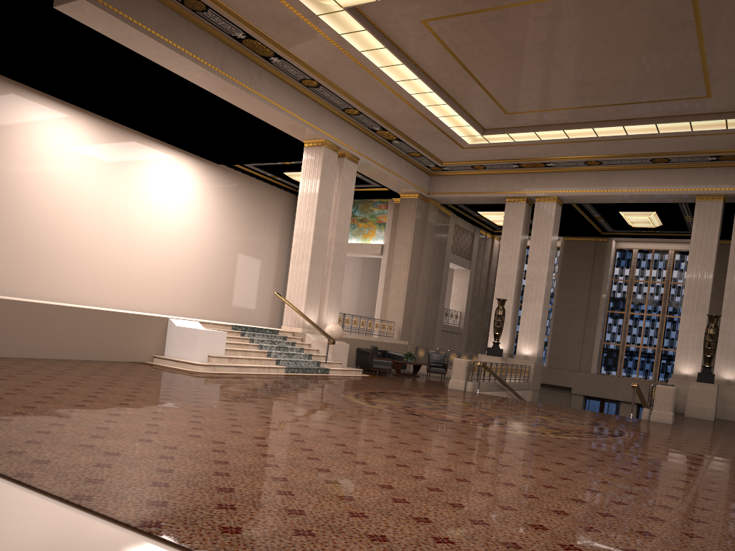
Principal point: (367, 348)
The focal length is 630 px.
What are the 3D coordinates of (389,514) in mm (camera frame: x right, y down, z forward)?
(136, 1034, 3938)

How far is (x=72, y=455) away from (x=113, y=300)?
15.7m

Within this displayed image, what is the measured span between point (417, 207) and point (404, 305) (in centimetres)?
353

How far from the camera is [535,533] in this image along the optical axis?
3.91 meters

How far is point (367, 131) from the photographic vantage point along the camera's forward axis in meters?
19.0

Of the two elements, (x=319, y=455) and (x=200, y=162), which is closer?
(x=319, y=455)

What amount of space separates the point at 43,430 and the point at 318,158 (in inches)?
546

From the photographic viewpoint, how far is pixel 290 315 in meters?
17.9

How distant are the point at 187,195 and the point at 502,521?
19097mm

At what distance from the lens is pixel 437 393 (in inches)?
562

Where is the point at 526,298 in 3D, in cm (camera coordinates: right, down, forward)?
(526, -166, 2094)

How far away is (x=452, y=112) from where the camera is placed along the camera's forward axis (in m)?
16.9

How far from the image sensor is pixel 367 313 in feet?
102

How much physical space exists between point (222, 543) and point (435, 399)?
9.95 metres

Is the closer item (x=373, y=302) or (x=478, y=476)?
(x=478, y=476)

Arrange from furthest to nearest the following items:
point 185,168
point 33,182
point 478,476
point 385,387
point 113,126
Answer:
point 185,168
point 113,126
point 33,182
point 385,387
point 478,476

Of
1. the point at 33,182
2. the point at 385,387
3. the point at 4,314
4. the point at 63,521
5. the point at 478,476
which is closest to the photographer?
the point at 63,521

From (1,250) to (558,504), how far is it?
15934 millimetres

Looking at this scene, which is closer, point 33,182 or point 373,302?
point 33,182

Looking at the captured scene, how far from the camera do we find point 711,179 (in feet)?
59.4

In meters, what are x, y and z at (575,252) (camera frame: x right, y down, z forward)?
(8.80, -4.06, 26.77)

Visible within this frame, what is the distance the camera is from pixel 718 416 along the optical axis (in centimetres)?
1763

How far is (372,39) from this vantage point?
13342 millimetres
